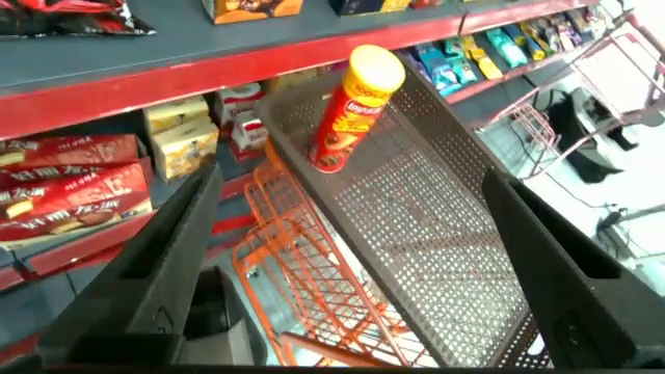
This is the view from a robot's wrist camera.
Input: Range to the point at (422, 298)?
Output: Close to 0.531 m.
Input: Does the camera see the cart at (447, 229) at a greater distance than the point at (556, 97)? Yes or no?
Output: no
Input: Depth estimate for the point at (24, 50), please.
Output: Its depth is about 0.337 m.
